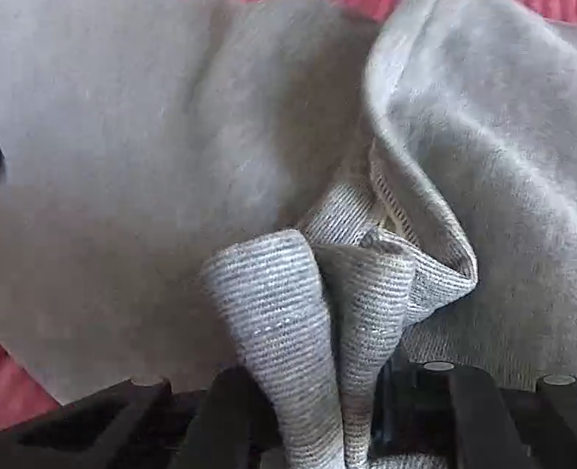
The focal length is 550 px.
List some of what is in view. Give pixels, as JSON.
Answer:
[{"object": "bunched ribbed cuff", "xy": [314, 303]}]

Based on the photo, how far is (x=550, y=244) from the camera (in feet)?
0.49

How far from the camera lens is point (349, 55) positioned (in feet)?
0.82

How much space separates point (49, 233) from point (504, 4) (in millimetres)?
228

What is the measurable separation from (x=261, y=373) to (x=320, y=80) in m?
0.19

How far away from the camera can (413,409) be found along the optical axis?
94 millimetres

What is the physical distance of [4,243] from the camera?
0.736 feet

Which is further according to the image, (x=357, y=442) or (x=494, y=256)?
(x=494, y=256)

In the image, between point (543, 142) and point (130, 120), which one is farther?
point (130, 120)

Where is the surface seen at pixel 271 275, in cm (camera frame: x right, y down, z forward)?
(-0.3, 0.7, 9.0)

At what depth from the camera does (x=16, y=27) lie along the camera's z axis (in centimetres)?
33.2

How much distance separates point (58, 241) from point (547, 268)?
188 millimetres

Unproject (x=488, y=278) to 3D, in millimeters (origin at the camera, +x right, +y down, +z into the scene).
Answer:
(58, 13, 152)

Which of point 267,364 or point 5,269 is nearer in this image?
point 267,364

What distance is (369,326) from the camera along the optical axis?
3.83 inches

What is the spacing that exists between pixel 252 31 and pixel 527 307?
0.678 feet

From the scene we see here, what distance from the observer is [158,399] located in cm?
8.6

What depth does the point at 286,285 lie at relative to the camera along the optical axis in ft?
0.30
